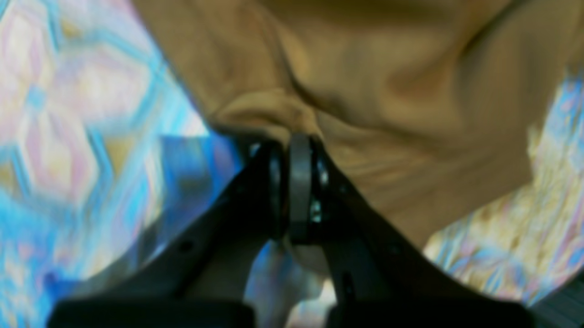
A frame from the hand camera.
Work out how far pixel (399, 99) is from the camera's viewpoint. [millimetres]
about 125 mm
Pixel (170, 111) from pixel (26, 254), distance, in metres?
about 0.090 m
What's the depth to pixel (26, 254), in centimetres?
about 10.6 cm
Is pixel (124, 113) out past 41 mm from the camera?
yes
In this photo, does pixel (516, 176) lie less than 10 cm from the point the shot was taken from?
no
